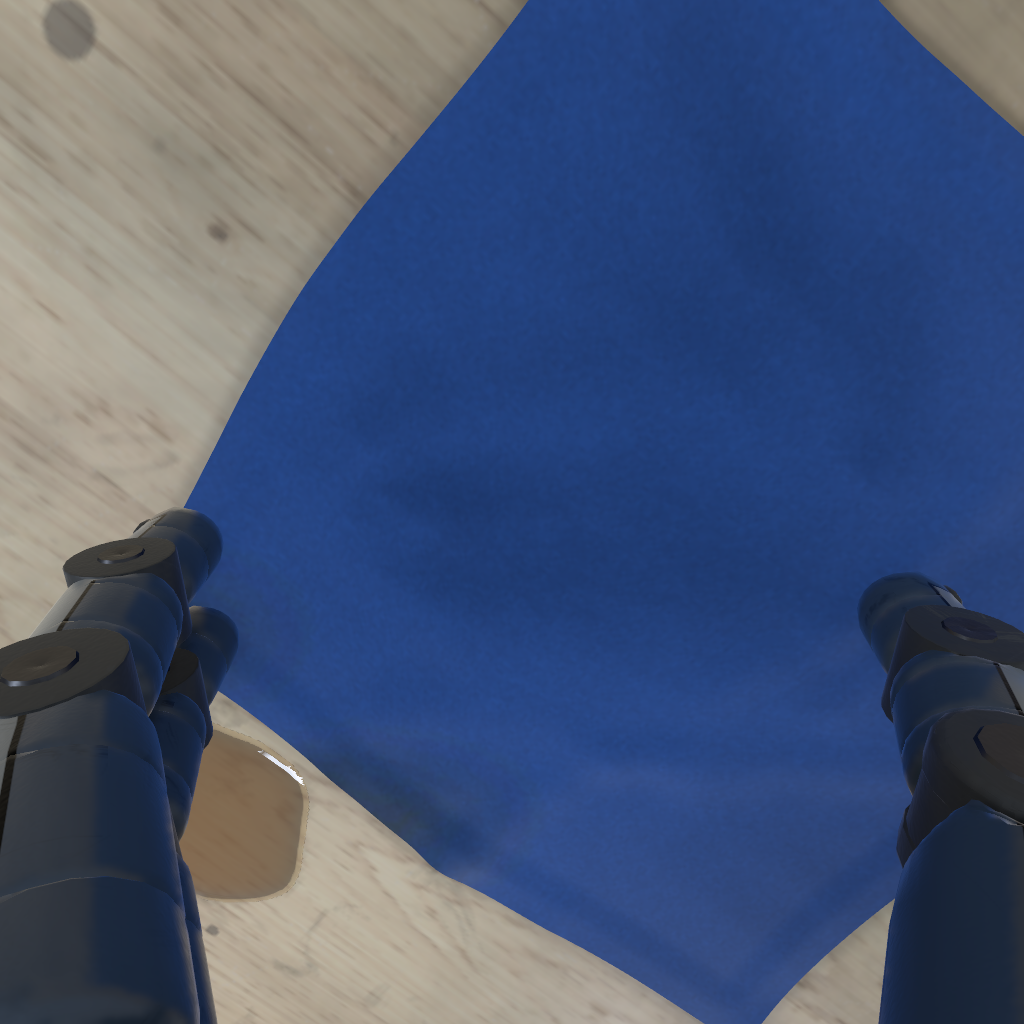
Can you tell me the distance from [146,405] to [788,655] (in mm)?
207

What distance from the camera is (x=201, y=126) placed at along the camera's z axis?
0.522 feet

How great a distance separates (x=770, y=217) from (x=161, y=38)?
0.164 m

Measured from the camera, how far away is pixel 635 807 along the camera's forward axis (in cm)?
19.7

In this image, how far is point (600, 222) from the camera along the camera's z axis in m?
0.155

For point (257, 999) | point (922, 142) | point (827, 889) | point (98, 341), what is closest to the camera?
point (922, 142)

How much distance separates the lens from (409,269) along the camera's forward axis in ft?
0.527

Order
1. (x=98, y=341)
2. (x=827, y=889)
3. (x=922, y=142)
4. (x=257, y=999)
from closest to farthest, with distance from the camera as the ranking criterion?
(x=922, y=142) < (x=98, y=341) < (x=827, y=889) < (x=257, y=999)

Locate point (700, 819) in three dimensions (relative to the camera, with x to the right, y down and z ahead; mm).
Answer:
(62, 102, 197)

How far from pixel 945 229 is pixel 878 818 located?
0.579 feet

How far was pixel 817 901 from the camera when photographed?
20.2 centimetres

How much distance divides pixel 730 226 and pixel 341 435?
0.392 feet

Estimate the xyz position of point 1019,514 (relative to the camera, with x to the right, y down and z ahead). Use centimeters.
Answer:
(14.3, 0.1, 16.8)

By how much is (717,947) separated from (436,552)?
172 mm

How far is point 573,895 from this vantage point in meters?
0.206

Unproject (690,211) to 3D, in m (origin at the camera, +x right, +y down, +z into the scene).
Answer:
(0.046, -0.078, 0.154)

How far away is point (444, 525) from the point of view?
0.583ft

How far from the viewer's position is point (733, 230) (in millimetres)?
155

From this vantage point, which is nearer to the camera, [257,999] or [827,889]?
[827,889]

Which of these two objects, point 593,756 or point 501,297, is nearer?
point 501,297

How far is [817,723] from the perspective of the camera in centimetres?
18.6

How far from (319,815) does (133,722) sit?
16.8 centimetres
